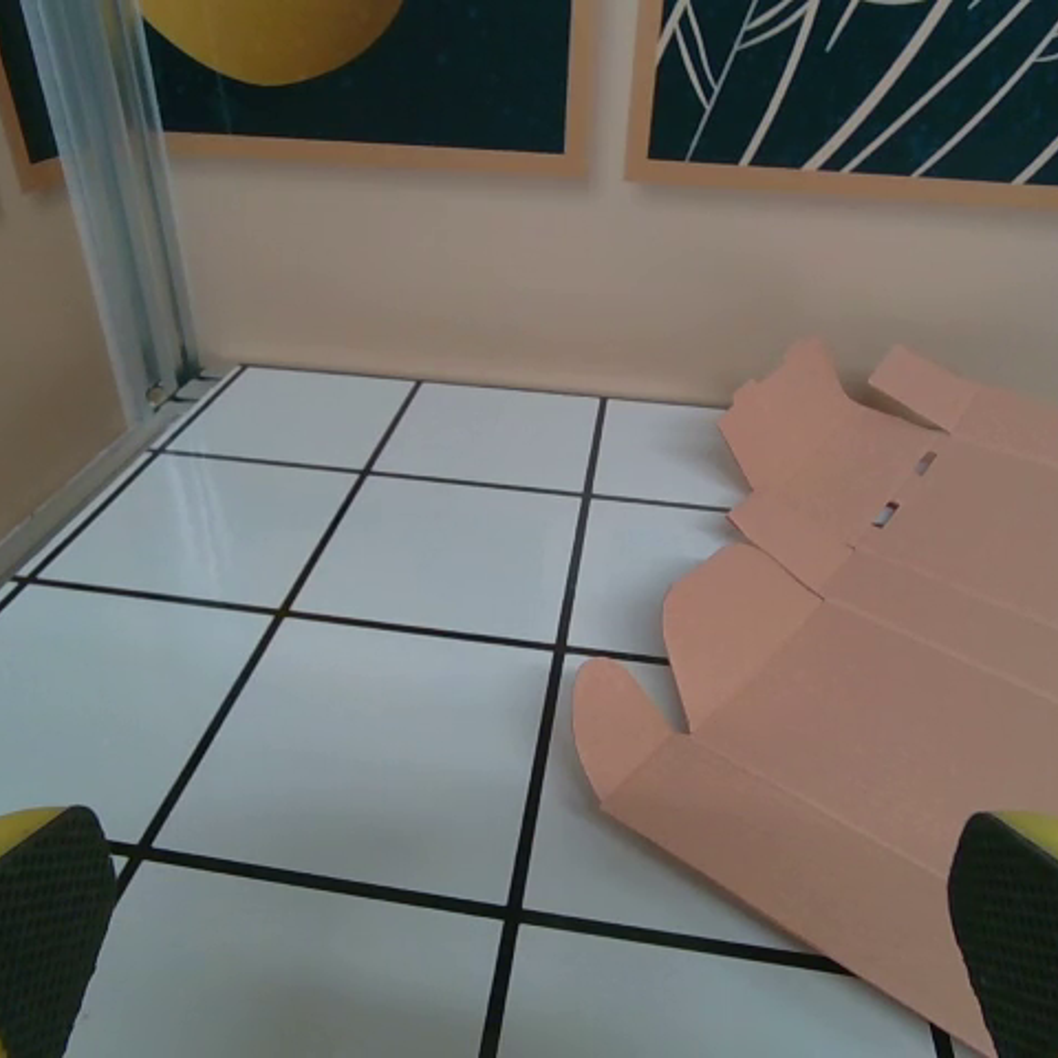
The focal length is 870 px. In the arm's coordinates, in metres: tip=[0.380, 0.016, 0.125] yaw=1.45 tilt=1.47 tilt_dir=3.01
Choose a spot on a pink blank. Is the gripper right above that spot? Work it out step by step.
Pink blank: pixel (966, 640)
Going straight down, the gripper lands: below the image
Offset right in the image ~ 0.159 m
Offset up in the image ~ 0.176 m
Image right, in the arm's axes = (cos(yaw), sin(yaw)) = (cos(1.45), sin(1.45)) = (0.121, 0.993)
Image up, in the arm's axes = (-sin(yaw), cos(yaw)) = (-0.993, 0.121)
Move = offset right * image right + offset up * image up = 0.159 * (0.121, 0.993) + 0.176 * (-0.993, 0.121) = (-0.156, 0.179) m
Target = tip + move = (0.380, 0.016) + (-0.156, 0.179) = (0.224, 0.195) m
Length of the move = sqrt((-0.156)**2 + 0.179**2) = 0.237 m
Lined up (within 0.02 m)? 0.237 >= 0.02, so no
